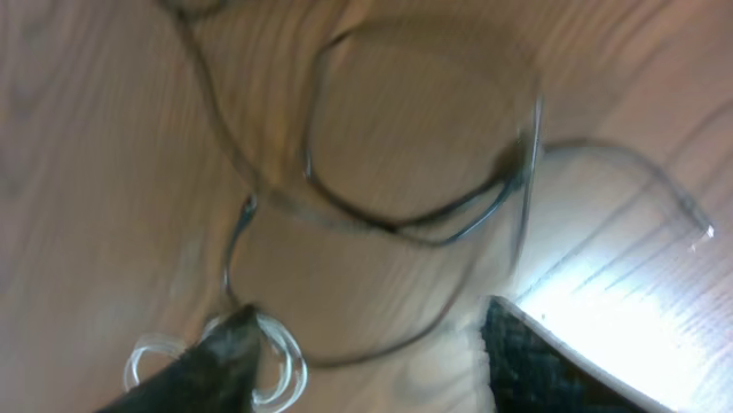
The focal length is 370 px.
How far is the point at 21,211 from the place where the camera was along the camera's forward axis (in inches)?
15.93

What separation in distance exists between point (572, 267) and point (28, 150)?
1.717 ft

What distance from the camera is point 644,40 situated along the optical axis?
23.3 centimetres

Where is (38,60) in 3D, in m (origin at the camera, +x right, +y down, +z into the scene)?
(-0.307, -0.137, 0.349)

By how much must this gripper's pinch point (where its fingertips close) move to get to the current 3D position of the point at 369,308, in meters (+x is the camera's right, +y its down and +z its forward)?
(0.006, 0.056, 0.234)

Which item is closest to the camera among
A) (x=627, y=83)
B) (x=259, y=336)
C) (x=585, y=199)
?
(x=627, y=83)

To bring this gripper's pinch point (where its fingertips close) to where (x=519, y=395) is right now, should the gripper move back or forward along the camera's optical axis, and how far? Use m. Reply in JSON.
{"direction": "back", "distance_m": 0.024}

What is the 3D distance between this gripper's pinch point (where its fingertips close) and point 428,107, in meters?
0.21

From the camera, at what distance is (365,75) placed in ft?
0.92

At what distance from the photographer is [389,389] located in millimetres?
345

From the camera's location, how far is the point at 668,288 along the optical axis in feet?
0.87

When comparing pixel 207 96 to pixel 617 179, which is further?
pixel 207 96

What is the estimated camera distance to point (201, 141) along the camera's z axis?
32.9cm

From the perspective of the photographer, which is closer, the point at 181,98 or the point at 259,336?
the point at 181,98

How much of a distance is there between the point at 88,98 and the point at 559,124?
16.01 inches

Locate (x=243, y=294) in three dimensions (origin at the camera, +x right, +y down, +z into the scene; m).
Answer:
(-0.116, 0.086, 0.360)

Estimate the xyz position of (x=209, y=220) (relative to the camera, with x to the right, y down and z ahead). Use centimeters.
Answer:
(-14.4, 1.5, 34.8)

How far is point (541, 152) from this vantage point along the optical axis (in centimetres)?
26.4

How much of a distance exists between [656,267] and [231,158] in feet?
1.12

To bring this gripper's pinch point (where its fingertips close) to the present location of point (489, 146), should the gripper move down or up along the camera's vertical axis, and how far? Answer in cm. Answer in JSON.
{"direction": "up", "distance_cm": 7.8}

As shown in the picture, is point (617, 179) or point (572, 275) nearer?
point (617, 179)

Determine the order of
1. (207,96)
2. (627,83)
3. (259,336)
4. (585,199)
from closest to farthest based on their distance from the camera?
1. (627,83)
2. (585,199)
3. (207,96)
4. (259,336)

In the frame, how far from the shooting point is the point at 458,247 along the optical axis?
0.30 m

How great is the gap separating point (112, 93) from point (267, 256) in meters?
0.21

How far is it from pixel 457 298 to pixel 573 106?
16.8 cm

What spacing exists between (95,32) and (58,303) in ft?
1.01

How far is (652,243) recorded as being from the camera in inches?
10.23
